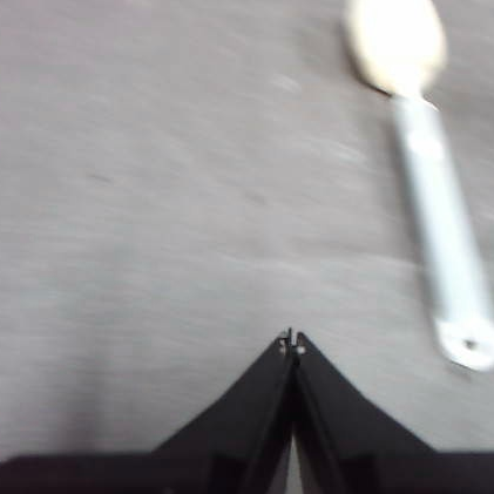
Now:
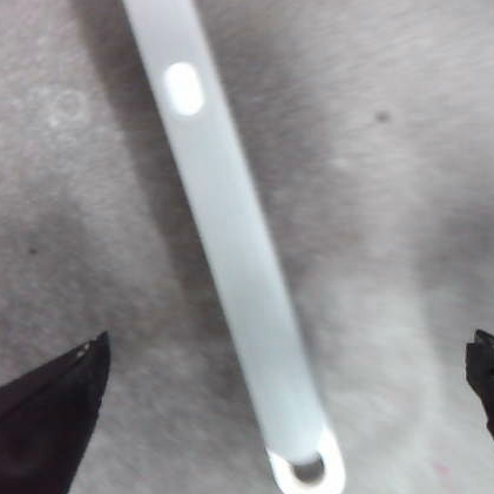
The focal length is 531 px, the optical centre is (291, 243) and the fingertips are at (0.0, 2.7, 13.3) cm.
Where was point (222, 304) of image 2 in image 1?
[431, 242]
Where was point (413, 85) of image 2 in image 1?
out of view
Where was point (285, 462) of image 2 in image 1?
[460, 330]
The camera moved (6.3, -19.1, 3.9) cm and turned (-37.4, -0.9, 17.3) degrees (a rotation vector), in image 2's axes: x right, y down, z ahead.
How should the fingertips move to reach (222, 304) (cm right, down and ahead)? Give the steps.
In image 1: (431, 242)
Lens distortion: small
Corrected for the turn = (431, 242) rotated by (37.4, 0.9, -17.3) degrees = (410, -224)
Parallax in y = -224 - 304 = -528 px
Pixels from centre = -224 - 243 = -467 px
Depth = (focal length * move down - pixels from centre * move ahead) / parallax = (531 * (-19.1) - (-467) * 3.9) / (-528) = (-10142.1 - (-1821.3)) / (-528) = -8320.8 / (-528) = 15.8 cm
Right of the camera = (x - centre x) * depth / focal length = (222 - 291) * 15.8 / 531 = -2.1 cm
Down from the camera = (y - centre y) * depth / focal length = (304 - 243) * 15.8 / 531 = 1.8 cm
Offset = (right, down, depth) - fingertips = (-2.1, 1.8, 15.8) - (0.0, 2.7, 13.3) = (-2.1, -0.9, 2.5) cm
Is that point where the fingertips would close? no
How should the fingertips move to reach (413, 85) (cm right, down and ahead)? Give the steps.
In image 1: out of view, so can't triangulate
Estimated depth ≈ 17.8 cm
Right of the camera = (x - centre x) * depth / focal length = (413 - 291) * 17.8 / 531 = 4.1 cm
Down from the camera = (y - centre y) * depth / focal length = (85 - 243) * 17.8 / 531 = -5.3 cm
Offset = (right, down, depth) - fingertips = (4.1, -5.3, 17.8) - (0.0, 2.7, 13.3) = (4.1, -8.0, 4.5) cm
Is that point where the fingertips would close? no
